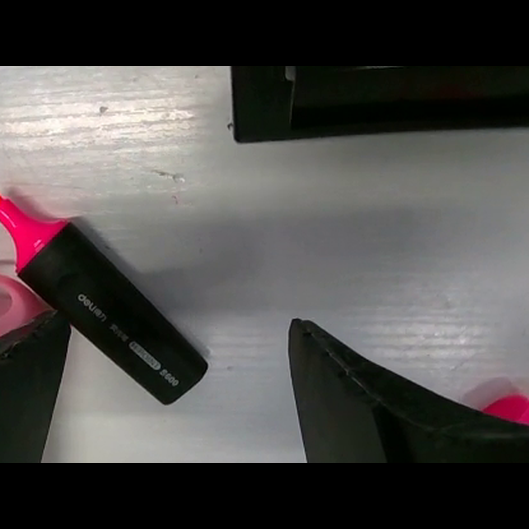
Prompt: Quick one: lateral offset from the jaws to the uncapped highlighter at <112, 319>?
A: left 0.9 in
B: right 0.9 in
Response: A

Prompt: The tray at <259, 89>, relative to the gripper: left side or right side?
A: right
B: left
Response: A

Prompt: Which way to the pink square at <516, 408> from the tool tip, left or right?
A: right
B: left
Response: A

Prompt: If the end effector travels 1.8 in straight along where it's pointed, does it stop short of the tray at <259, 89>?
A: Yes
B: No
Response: B

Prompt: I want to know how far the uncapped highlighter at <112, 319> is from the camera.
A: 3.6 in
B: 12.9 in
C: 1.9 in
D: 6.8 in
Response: D

